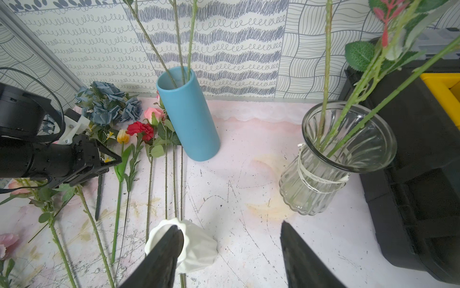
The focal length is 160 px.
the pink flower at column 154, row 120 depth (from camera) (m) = 0.48
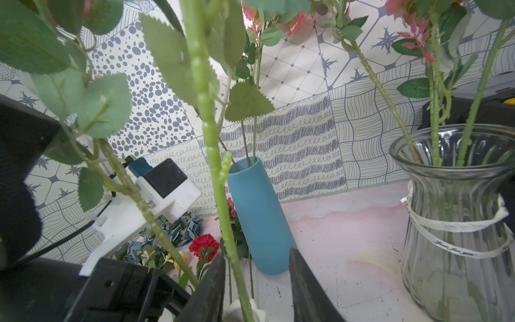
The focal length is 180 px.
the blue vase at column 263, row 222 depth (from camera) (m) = 0.33
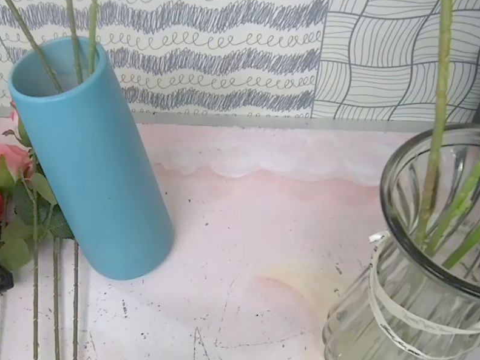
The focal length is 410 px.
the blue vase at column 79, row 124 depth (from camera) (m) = 0.28
